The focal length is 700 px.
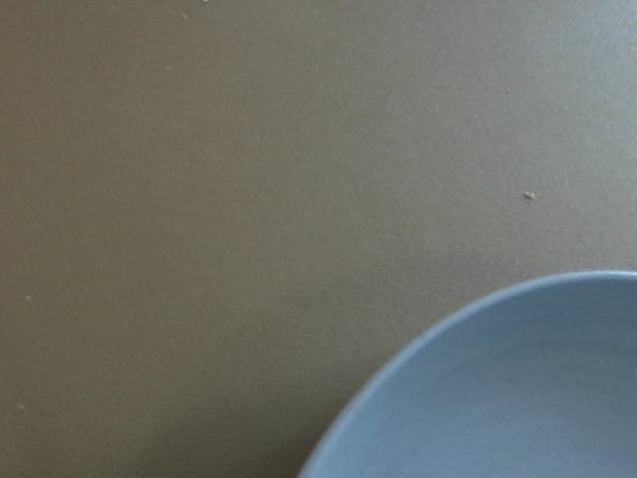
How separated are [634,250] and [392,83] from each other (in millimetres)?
97

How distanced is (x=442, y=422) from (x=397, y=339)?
25 mm

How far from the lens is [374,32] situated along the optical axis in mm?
220

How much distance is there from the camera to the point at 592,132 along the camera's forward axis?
0.800 feet

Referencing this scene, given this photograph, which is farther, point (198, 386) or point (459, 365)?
point (459, 365)

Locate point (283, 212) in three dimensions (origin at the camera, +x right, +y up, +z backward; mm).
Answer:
(-10, 7, -193)

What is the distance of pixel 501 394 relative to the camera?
19.9cm

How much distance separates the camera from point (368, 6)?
0.221 m

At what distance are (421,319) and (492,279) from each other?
0.092ft

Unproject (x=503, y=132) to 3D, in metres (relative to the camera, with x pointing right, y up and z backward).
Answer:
(0.058, 0.034, -0.230)

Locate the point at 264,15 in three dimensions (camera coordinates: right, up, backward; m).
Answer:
(-0.016, 0.065, -0.206)

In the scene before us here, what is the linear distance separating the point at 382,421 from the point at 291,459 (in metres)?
0.025

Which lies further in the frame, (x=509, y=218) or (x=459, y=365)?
(x=509, y=218)

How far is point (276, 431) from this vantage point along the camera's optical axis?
178 mm

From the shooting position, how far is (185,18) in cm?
19.6

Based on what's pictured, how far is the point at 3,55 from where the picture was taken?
174mm

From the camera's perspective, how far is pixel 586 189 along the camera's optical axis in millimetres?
237

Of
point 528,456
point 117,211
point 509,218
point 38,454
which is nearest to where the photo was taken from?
point 38,454

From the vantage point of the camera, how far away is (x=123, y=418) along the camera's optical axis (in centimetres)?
16.4

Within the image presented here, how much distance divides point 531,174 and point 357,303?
76mm

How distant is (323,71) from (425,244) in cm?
5.9

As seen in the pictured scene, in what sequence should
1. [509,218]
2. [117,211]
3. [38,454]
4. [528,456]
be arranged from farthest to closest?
[509,218] > [528,456] > [117,211] > [38,454]
